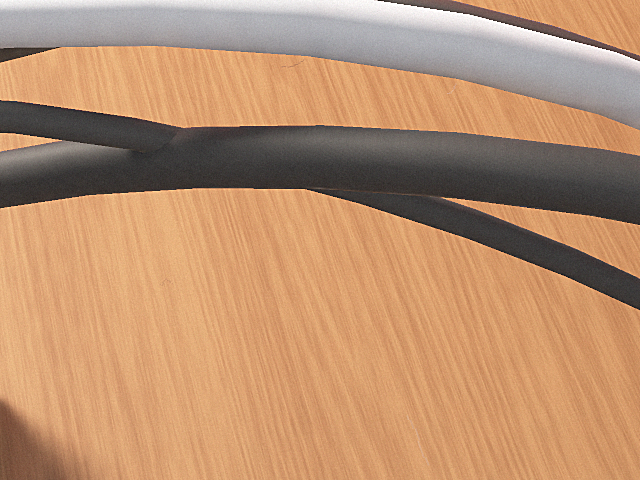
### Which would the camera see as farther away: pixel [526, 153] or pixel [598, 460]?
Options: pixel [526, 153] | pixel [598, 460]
pixel [598, 460]

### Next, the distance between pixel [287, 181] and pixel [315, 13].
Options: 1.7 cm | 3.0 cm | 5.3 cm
3.0 cm

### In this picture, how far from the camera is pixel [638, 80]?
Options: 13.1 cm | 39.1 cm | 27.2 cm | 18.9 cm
27.2 cm

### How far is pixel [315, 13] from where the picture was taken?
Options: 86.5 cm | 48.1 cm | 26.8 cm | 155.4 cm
26.8 cm

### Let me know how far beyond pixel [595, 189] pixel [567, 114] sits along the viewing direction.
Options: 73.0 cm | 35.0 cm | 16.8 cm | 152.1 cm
35.0 cm

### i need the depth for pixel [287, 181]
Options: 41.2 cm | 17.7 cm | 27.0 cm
27.0 cm

